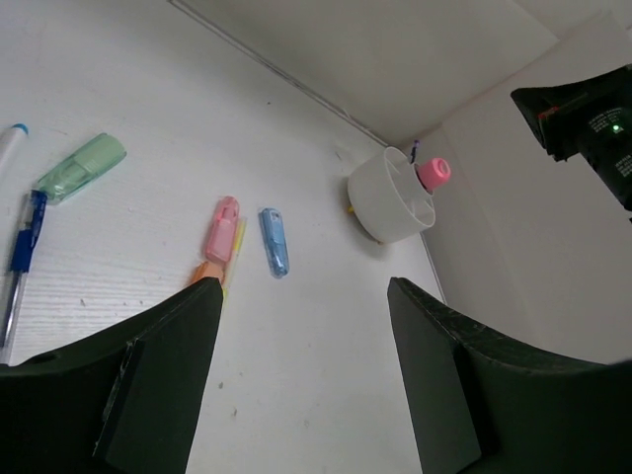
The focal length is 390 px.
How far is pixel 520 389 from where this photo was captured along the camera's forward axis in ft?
0.170

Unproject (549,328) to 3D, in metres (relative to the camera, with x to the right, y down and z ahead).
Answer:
(0.441, 0.163, 0.732)

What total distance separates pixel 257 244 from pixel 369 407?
0.793ft

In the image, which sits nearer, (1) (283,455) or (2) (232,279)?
(1) (283,455)

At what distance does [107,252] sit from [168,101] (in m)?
0.207

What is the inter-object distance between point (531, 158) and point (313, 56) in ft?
1.579

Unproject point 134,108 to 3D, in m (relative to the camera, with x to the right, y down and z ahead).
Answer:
(-0.186, -0.136, 0.387)

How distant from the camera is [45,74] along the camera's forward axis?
0.328 metres

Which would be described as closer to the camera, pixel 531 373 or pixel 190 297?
pixel 531 373

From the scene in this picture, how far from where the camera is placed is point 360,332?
52.4cm

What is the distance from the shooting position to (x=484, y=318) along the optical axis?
81.4cm

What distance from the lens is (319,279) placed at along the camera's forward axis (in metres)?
0.502

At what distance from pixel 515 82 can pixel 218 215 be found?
74.6 cm

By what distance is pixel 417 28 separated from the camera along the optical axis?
68.0 cm

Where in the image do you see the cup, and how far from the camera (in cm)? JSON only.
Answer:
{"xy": [387, 197], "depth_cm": 57.8}

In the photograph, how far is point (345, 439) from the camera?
0.417 meters

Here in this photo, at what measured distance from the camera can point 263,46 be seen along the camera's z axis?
0.659 metres

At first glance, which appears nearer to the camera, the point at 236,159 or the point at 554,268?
the point at 236,159
